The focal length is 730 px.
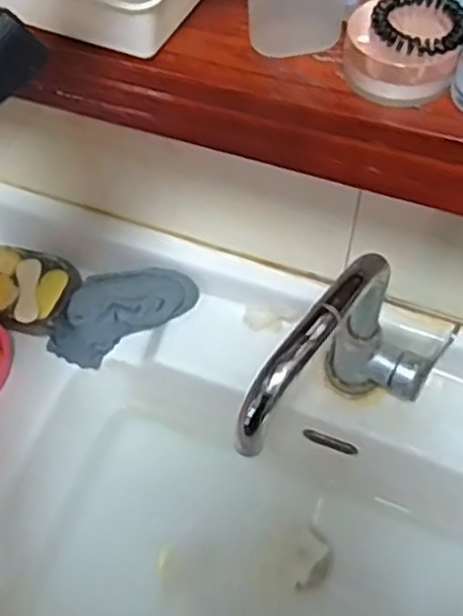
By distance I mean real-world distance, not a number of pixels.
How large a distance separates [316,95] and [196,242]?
402 mm

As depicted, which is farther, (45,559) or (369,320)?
(45,559)

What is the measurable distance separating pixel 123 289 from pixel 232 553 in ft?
0.977

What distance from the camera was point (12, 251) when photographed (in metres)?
0.841

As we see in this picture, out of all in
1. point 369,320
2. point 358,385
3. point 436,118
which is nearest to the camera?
point 436,118

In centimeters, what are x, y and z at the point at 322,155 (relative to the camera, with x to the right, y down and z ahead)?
(5.7, -9.6, 45.6)

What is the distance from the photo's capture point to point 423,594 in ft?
2.573

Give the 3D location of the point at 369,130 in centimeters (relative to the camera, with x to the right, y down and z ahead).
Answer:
(8.0, -10.4, 42.3)

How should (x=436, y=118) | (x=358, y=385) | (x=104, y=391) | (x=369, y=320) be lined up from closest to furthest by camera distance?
(x=436, y=118) → (x=369, y=320) → (x=358, y=385) → (x=104, y=391)

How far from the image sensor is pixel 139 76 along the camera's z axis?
1.490 feet

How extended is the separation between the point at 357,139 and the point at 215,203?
1.200ft

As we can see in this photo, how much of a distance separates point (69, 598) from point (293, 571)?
24.6cm

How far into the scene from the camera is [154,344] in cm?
81.6

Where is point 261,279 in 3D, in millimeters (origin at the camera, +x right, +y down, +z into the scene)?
(31, -32, 786)

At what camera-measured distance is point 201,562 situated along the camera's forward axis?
804 millimetres

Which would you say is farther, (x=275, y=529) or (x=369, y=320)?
(x=275, y=529)

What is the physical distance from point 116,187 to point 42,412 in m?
0.262

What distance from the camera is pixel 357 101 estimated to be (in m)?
0.425

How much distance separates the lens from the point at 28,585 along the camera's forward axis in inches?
31.17

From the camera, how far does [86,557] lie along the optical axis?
85.0cm

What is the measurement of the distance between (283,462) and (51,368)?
0.272 metres

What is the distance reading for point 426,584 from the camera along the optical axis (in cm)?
78.4
